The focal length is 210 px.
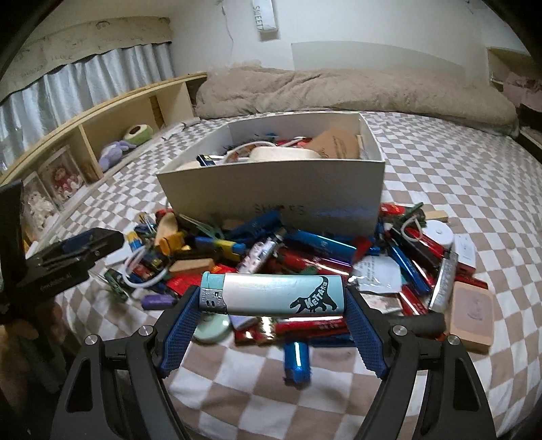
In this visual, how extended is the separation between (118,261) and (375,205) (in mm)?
395

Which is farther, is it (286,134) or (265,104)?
(265,104)

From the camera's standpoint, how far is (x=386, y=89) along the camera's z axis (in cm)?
69.9

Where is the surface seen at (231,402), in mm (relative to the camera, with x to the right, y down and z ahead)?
(-36, 148, 135)

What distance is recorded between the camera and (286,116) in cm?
40.8

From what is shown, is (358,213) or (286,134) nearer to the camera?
(358,213)

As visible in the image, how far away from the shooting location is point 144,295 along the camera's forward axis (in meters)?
0.239

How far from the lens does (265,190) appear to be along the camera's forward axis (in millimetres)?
240

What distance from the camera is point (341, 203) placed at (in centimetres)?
22.5

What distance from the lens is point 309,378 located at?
0.472 feet

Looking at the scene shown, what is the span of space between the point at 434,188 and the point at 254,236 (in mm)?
361

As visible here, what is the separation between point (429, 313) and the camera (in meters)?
0.148

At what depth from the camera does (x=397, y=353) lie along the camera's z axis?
0.056m

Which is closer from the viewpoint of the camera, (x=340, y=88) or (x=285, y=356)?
(x=285, y=356)

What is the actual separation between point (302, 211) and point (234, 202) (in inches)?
3.43

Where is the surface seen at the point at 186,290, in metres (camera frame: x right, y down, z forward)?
(-0.045, 0.031, 0.101)

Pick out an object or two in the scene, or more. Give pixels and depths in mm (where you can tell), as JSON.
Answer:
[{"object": "round white case", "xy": [439, 234], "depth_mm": 219}, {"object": "pale blue lighter", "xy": [272, 294], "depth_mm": 105}, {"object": "tan rectangular block", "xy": [472, 312]}, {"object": "box", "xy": [271, 200], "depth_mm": 248}]

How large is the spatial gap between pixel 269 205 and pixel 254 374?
0.617ft
